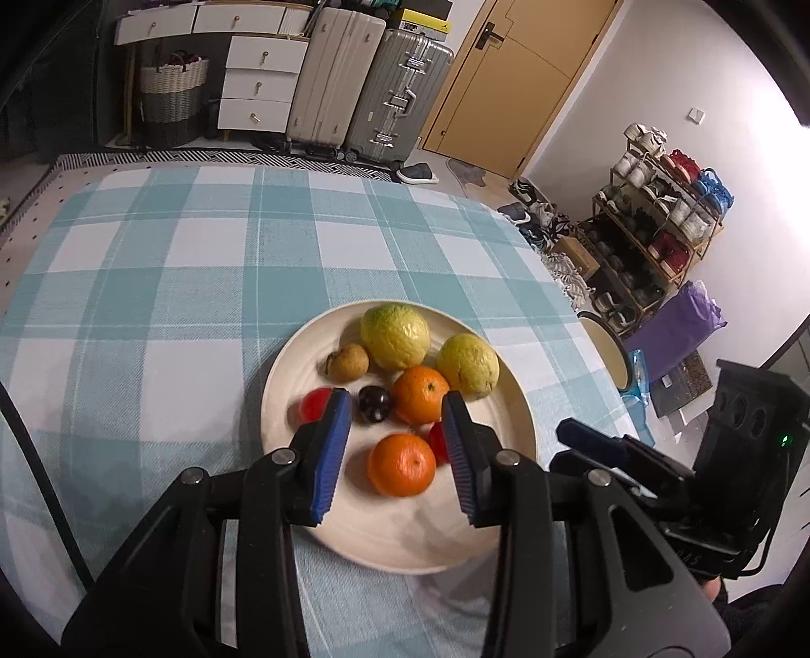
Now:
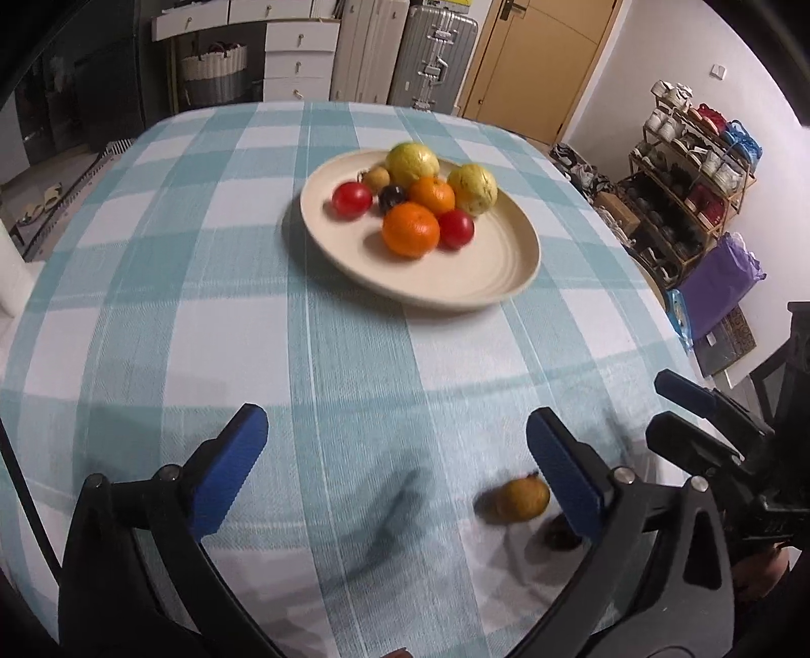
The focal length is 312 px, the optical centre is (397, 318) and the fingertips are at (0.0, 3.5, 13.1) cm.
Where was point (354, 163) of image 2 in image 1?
[326, 325]
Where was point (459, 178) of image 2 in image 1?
[457, 369]
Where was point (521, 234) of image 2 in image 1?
[516, 417]
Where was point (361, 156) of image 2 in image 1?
[334, 314]
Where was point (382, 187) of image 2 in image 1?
[361, 382]
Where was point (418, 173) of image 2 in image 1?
[407, 361]
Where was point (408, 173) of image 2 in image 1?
[393, 361]
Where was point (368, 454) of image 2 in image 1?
out of view
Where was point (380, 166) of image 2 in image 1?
[358, 344]
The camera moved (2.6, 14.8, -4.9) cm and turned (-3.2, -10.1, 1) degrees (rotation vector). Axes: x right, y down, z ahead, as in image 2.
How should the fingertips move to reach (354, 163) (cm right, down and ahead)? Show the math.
Same point in image 1: (326, 325)
Lens distortion: too large to triangulate
Depth ≈ 27.1 cm
Right of the camera ≈ -4.2 cm
Down from the camera ≈ -14.8 cm
From the fingertips = (right, down, depth) - fingertips = (-4.2, -14.8, 27.1) - (0.0, 3.5, 13.1) = (-4.2, -18.3, 14.0) cm
Between the fingers? no
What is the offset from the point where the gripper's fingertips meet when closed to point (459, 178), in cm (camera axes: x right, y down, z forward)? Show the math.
Same point in image 1: (457, 369)
Lens distortion: too large to triangulate
Depth ≈ 25.4 cm
Right of the camera ≈ 5.5 cm
Down from the camera ≈ -12.4 cm
From the fingertips = (right, down, depth) - fingertips = (5.5, -12.4, 25.4) - (0.0, 3.5, 13.1) = (5.5, -15.9, 12.3) cm
Between the fingers? no
